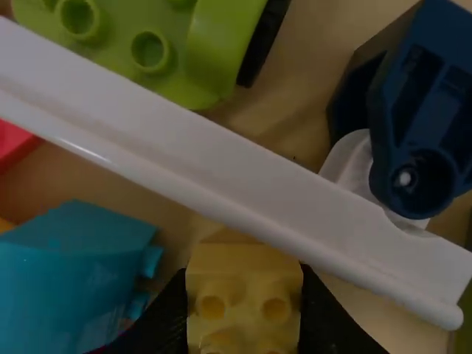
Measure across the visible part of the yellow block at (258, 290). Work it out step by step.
True size ~ 2.9 cm
Opposite edges: (186, 290), (301, 290)
Apparent size = 301 - 186 = 115 px
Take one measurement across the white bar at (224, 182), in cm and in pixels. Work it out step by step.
True size ~ 1.6 cm
Opposite edges: (208, 216), (246, 139)
Apparent size = sqrt((246 - 208)**2 + (216 - 139)**2) = 86 px
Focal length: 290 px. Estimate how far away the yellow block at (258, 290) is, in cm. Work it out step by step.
Depth = focal length * true size / apparent size = 290 * 2.9 / 115 = 7.3 cm
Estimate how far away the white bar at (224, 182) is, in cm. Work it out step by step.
Depth = focal length * true size / apparent size = 290 * 1.6 / 86 = 5.4 cm
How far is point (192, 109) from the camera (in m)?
0.071
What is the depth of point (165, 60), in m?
0.064
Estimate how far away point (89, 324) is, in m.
0.074
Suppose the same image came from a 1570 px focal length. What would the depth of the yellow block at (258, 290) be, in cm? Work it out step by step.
Depth = focal length * true size / apparent size = 1570 * 2.9 / 115 = 39.6 cm
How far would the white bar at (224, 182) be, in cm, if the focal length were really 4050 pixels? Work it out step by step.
Depth = focal length * true size / apparent size = 4050 * 1.6 / 86 = 75.3 cm
